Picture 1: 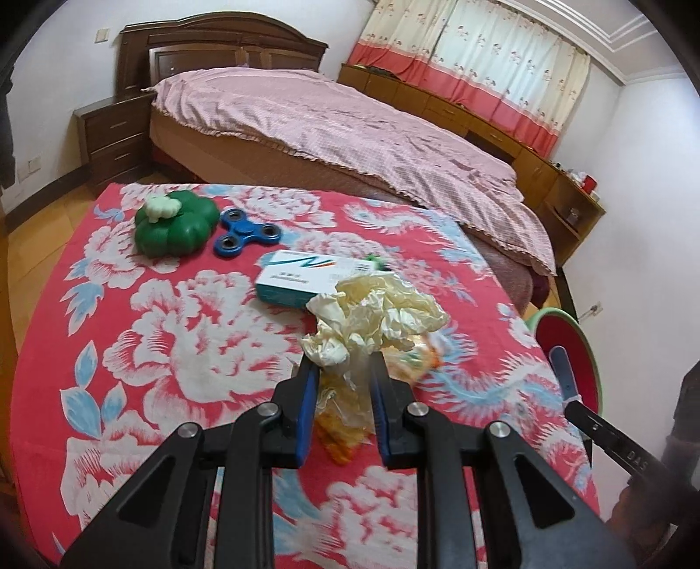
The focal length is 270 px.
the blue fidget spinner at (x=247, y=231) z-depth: 25 cm
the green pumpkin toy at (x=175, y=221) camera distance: 20 cm
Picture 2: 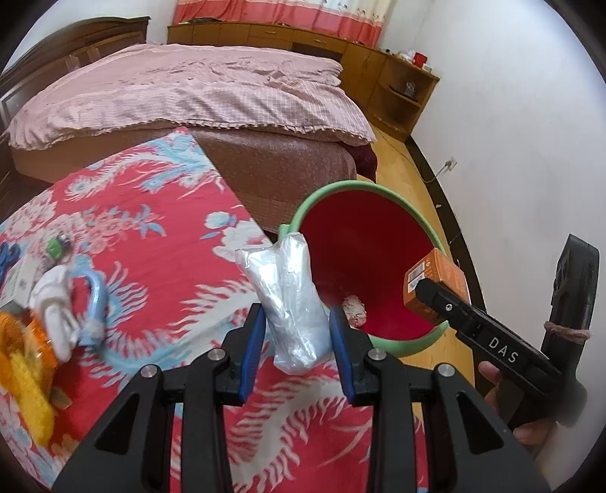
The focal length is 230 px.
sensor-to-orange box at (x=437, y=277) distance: 16 cm
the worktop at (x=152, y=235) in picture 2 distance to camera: 19 cm
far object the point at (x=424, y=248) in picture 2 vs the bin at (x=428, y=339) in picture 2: the point at (x=424, y=248) in picture 2
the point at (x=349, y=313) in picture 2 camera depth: 44 cm
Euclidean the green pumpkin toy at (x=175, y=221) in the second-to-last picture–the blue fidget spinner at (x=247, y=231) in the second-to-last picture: 7 cm
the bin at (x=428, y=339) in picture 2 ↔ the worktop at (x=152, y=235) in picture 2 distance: 30 cm
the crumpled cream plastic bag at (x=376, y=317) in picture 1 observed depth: 11 cm
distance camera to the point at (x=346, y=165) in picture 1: 71 cm
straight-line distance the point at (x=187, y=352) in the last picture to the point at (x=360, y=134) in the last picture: 61 cm
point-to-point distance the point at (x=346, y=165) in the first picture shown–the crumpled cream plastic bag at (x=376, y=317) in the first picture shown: 71 cm
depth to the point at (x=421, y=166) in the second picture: 164 cm
